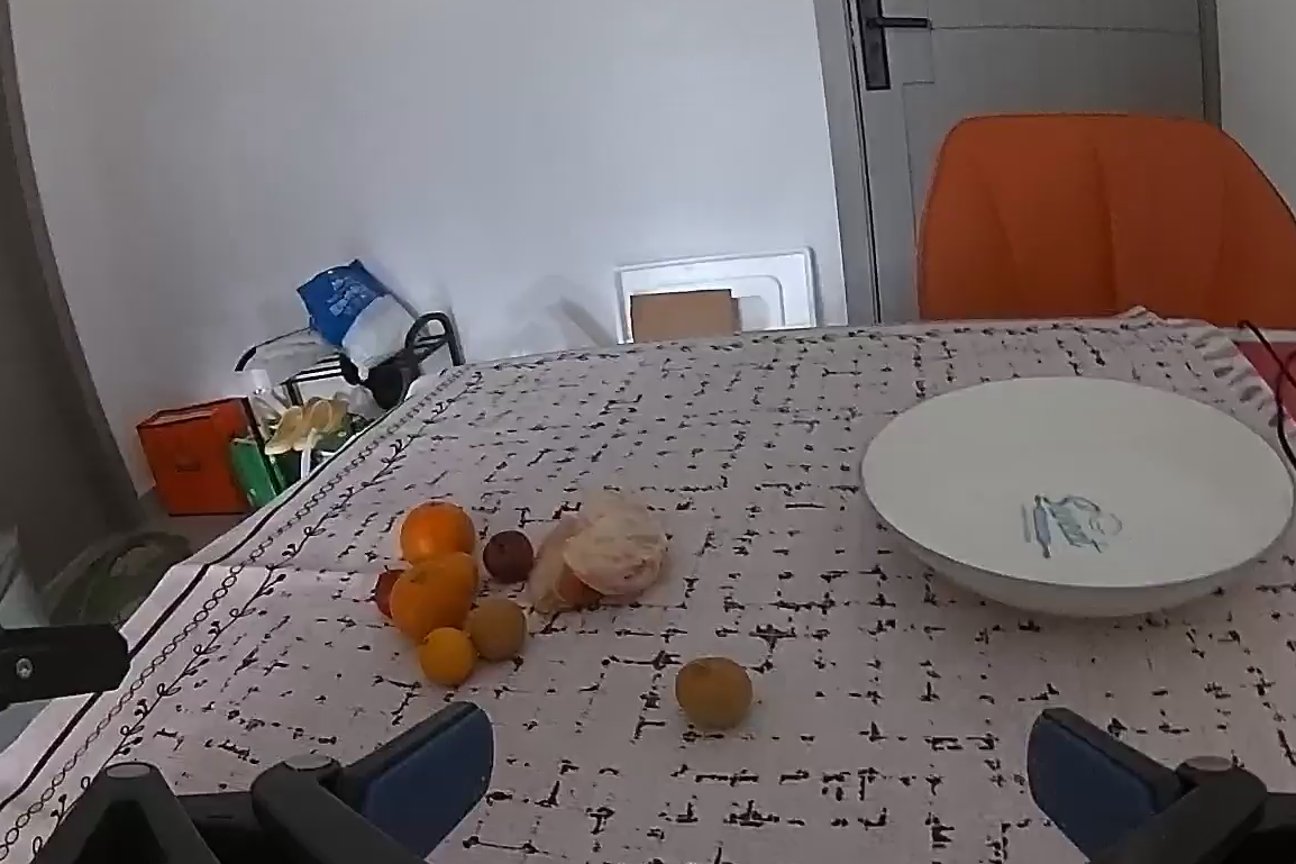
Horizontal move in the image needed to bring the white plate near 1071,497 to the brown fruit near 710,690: left.
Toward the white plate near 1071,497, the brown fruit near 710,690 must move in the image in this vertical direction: up.
